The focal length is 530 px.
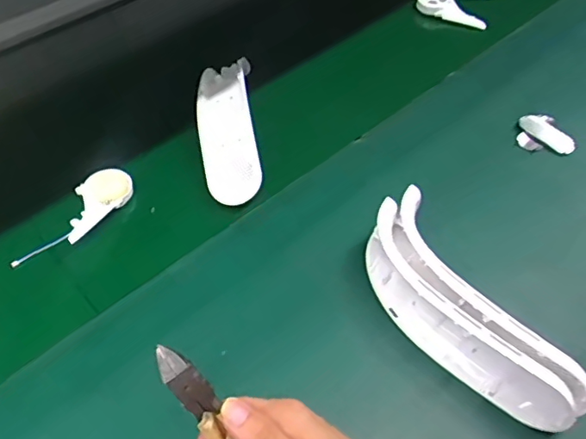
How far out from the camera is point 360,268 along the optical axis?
0.452 metres

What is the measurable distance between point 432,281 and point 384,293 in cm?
4.7

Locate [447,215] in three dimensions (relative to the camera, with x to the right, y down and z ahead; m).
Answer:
(0.191, -0.005, 0.671)

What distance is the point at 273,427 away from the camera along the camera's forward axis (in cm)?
30.2

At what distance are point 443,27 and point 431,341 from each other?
483 millimetres

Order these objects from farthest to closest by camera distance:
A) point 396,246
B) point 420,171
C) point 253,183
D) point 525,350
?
point 420,171
point 253,183
point 396,246
point 525,350

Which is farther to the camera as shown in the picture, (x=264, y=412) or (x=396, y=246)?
(x=396, y=246)

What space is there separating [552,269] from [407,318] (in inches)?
12.99

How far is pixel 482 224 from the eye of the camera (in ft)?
2.153

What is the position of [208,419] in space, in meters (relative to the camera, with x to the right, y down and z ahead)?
(-0.049, 0.116, 0.309)

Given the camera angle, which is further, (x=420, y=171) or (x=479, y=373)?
(x=420, y=171)

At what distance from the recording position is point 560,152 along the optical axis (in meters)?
0.543

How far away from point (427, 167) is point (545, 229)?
0.149 metres

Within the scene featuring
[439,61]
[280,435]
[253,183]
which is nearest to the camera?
[280,435]

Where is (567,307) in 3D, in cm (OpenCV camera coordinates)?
(34.1, 11.0, 68.3)

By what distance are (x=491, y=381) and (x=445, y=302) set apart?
0.066 m

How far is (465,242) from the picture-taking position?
2.267 ft

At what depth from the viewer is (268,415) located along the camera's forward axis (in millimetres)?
309

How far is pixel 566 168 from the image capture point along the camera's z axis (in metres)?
0.541

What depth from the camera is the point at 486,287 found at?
72.3 cm

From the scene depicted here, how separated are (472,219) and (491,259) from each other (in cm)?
7.1

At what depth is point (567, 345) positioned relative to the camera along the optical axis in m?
0.713

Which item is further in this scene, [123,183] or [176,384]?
[123,183]
